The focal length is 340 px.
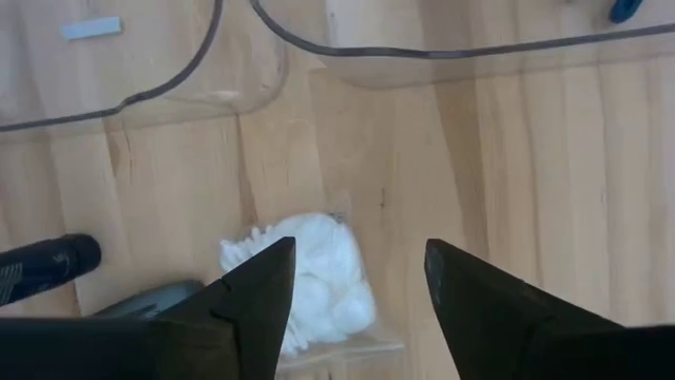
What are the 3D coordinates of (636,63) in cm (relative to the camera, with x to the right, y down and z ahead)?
(16.0, -6.9, 18.0)

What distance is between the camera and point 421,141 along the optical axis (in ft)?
0.650

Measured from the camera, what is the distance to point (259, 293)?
6.9cm

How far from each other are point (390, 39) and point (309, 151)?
0.260ft

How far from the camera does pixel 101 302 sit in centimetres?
24.6

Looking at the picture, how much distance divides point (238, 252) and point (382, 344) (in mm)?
108

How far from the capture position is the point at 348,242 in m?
0.192

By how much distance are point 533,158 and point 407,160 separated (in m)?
0.070

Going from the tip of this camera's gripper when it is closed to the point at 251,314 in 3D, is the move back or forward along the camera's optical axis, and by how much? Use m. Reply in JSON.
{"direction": "back", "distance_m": 0.044}

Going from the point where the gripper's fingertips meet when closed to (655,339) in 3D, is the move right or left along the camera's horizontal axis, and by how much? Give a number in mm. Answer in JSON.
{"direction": "right", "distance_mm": 26}

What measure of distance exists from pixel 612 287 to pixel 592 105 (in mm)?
105

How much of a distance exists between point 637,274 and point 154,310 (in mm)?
290

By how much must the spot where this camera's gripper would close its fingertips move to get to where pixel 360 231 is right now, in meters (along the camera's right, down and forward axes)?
(0.005, 0.005, 0.100)

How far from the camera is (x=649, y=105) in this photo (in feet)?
0.595

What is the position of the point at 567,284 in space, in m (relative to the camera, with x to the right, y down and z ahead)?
(0.137, 0.053, 0.198)

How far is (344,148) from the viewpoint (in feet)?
0.670

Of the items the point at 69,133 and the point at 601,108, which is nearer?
the point at 601,108

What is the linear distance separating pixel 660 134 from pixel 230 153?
244 mm

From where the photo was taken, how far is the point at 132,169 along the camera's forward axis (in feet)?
0.735

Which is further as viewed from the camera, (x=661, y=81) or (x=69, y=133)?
(x=69, y=133)

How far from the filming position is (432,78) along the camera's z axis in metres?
0.193

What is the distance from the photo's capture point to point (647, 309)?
0.637 ft

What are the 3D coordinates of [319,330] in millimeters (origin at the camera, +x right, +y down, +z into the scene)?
(-9, 82, 203)

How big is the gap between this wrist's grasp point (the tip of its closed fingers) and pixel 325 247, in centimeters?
8.3
